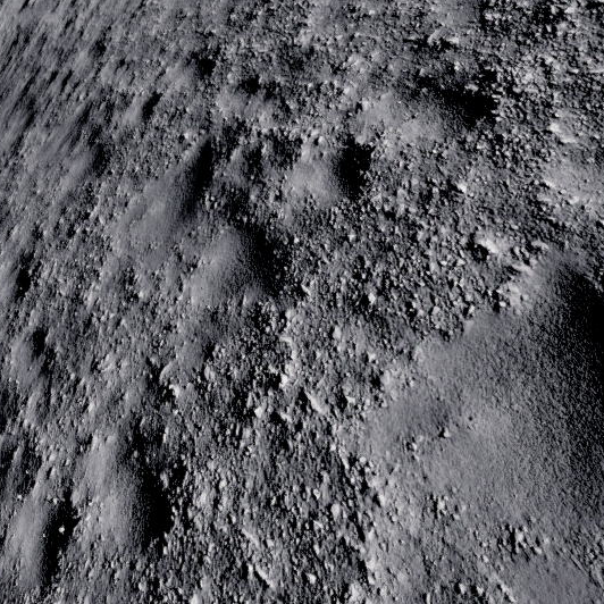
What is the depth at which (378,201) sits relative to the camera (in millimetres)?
3116

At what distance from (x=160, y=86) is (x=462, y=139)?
16.6ft

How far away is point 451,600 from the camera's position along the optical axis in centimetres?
176

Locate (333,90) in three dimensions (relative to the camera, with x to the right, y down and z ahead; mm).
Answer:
(328, -2249, 4044)

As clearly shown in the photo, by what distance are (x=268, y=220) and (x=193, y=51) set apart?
426 centimetres

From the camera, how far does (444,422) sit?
7.05ft

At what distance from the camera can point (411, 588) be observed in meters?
1.84

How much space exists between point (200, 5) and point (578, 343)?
7930mm

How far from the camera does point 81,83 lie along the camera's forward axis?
25.1 ft

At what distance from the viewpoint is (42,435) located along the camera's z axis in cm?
353

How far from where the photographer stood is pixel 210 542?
93.4 inches

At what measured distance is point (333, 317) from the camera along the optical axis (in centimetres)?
279

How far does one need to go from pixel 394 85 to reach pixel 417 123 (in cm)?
63

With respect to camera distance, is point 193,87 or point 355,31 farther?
point 193,87

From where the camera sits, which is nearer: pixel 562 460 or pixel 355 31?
pixel 562 460

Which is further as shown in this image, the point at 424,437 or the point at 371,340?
the point at 371,340

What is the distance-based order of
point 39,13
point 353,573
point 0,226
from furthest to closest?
point 39,13 > point 0,226 > point 353,573

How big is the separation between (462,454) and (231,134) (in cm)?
417

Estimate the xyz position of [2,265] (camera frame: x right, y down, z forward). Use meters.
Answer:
(-4.70, -0.56, 5.63)

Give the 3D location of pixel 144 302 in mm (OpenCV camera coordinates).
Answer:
(-1658, 16, 3789)

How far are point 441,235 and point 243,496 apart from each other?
234 cm

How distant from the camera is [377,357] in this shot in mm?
2503

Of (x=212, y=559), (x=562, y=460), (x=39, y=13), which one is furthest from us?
(x=39, y=13)
